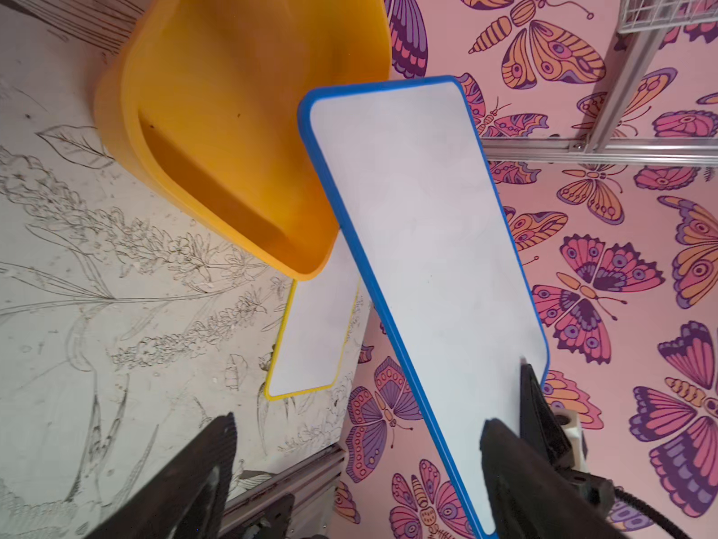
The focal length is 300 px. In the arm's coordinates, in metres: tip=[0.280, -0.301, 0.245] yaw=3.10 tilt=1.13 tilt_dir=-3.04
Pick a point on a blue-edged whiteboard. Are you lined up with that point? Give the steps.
Blue-edged whiteboard: at (391, 141)
Going straight down, the gripper lands at: (23, 293)
Gap right in the picture ≈ 0.139 m
Gap up in the picture ≈ 0.084 m
Picture right, in the arm's axes = (cos(yaw), sin(yaw)) = (cos(3.10), sin(3.10)) = (-0.999, 0.042)
Picture up, in the arm's axes = (-sin(yaw), cos(yaw)) = (-0.042, -0.999)
Move = gap right × picture right + gap up × picture up = 0.139 × (-0.999, 0.042) + 0.084 × (-0.042, -0.999) = (-0.142, -0.078) m
Target = tip + move = (0.280, -0.301) + (-0.142, -0.078) = (0.138, -0.379) m
Distance to move = √((-0.142)² + (-0.078)²) = 0.162 m
Lined up (within 0.02 m)? 0.162 ≥ 0.02, so no
